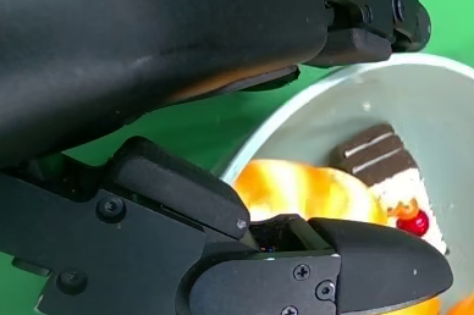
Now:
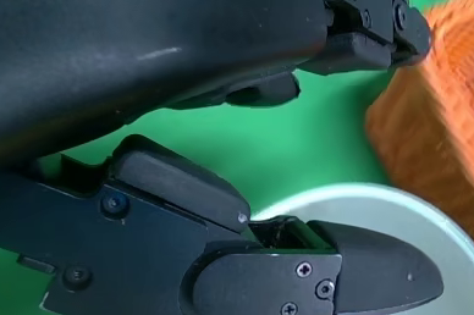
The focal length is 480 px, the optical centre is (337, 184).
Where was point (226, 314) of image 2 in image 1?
on the gripper
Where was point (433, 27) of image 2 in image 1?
out of view
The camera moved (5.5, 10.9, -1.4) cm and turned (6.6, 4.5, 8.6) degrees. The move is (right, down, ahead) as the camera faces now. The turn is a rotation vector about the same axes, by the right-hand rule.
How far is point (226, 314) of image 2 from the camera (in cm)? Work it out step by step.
In image 1: it moves with the camera, so can't triangulate
Depth: about 10.8 cm
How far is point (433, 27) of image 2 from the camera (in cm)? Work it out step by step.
In image 1: out of view, so can't triangulate
Depth: about 25.4 cm
